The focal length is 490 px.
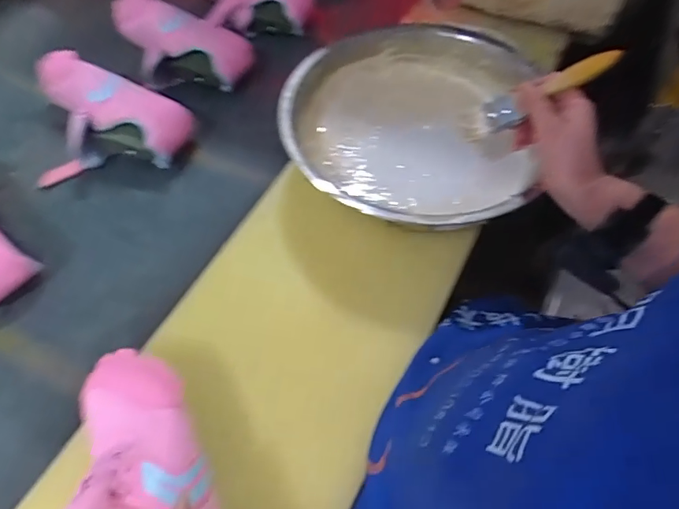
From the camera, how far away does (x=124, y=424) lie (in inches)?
16.46

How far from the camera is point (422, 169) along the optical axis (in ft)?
2.056

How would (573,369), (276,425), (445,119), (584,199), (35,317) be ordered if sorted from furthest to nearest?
(445,119) → (35,317) → (276,425) → (584,199) → (573,369)

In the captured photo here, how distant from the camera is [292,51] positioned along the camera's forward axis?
98.9 centimetres

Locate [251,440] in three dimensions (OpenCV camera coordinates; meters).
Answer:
(-0.092, 0.196, 0.510)

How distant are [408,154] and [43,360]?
1.689 ft

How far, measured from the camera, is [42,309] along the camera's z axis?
2.002 feet

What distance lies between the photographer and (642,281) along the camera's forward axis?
46.1 centimetres

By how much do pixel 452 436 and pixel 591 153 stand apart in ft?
1.030

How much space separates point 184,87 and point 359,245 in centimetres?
49.1

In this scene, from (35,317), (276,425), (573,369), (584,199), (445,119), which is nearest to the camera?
(573,369)

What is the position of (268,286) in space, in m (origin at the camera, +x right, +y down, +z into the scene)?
(-0.084, 0.037, 0.569)

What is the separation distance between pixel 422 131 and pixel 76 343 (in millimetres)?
517

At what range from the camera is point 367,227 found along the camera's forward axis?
57.1 centimetres

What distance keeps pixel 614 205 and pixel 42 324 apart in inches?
25.74

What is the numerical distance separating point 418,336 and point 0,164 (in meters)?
0.703

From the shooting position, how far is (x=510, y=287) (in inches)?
40.23

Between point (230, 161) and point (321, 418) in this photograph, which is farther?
point (230, 161)

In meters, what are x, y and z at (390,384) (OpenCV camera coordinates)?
(0.058, 0.148, 0.552)

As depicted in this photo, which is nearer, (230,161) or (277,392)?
(277,392)

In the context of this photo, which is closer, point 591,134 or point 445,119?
point 591,134

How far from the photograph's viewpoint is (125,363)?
45.1 centimetres

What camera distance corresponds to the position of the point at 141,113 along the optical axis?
72.6 centimetres
